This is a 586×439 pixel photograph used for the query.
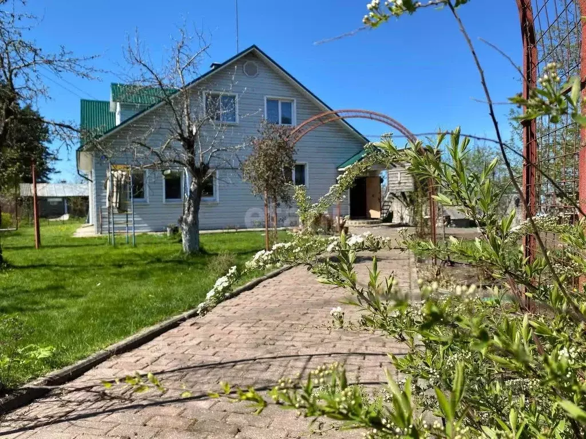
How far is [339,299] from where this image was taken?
1.21m

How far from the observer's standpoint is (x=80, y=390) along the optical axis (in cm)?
354

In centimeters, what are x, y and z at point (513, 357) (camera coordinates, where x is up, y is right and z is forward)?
(-30, 47, 92)

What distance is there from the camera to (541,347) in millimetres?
1107

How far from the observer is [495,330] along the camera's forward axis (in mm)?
1145

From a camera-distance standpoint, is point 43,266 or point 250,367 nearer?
point 250,367

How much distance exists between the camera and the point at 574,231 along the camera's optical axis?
1.81 meters

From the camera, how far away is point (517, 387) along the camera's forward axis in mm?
1676

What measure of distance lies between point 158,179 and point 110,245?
502 cm

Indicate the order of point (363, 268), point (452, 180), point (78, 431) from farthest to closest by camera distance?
point (363, 268) > point (78, 431) > point (452, 180)

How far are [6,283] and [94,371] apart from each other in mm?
5166

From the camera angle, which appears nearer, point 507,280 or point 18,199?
point 507,280

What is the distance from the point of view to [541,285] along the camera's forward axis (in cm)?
141

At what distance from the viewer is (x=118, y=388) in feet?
11.5

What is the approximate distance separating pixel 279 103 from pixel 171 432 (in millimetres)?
18491

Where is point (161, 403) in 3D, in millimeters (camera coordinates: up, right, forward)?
(-1382, -988, 3199)

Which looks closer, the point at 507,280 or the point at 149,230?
the point at 507,280

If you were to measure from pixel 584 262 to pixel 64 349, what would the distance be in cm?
453

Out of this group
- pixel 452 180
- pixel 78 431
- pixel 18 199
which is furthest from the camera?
pixel 18 199

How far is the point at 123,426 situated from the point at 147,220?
52.2 ft

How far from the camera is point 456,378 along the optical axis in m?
0.84

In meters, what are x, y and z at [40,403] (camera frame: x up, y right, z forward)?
(-1.44, -1.97, 3.34)

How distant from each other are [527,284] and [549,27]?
7.78 ft
